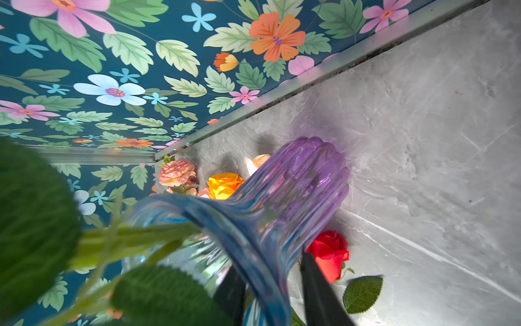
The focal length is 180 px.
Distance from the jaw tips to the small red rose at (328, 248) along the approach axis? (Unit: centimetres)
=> 9.1 centimeters or so.
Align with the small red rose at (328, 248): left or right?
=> Looks like right.
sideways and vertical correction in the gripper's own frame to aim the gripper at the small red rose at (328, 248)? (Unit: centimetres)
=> It's 7.0 centimeters to the right and 10.7 centimeters down in the gripper's frame.
